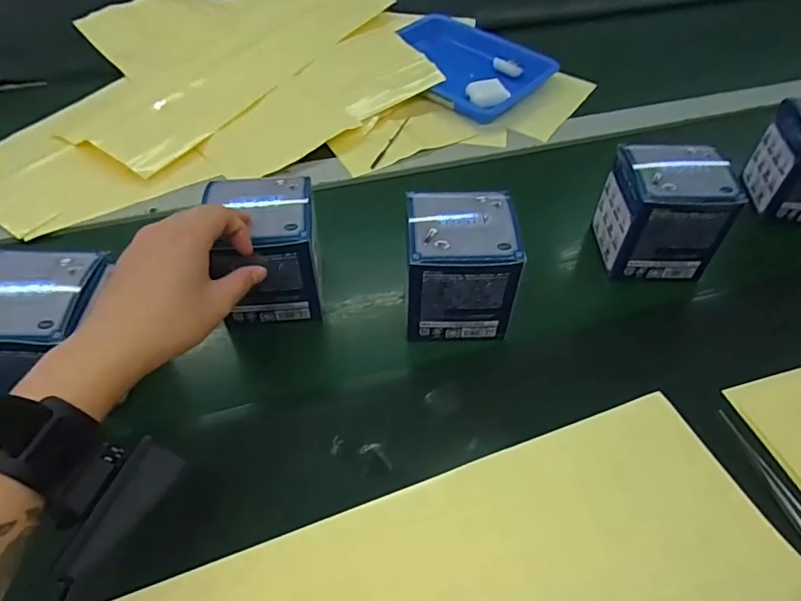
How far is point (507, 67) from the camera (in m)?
0.704
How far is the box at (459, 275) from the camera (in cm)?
41.6
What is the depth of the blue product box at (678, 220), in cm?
46.1
